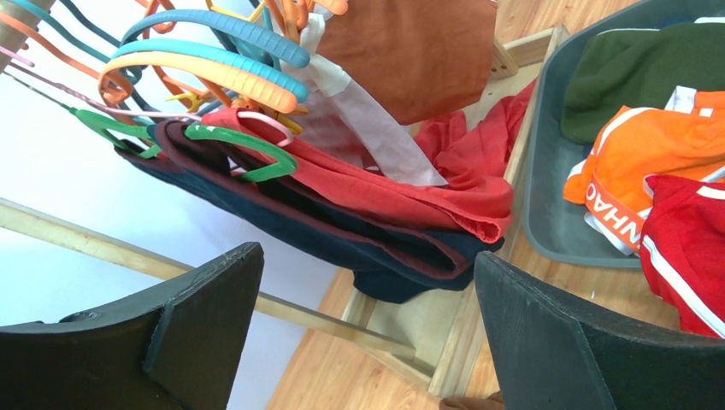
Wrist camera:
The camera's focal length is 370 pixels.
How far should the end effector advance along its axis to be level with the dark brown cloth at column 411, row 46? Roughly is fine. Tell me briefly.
The dark brown cloth at column 411, row 46 is 15 inches ahead.
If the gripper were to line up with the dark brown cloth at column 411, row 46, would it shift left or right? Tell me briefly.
The dark brown cloth at column 411, row 46? right.
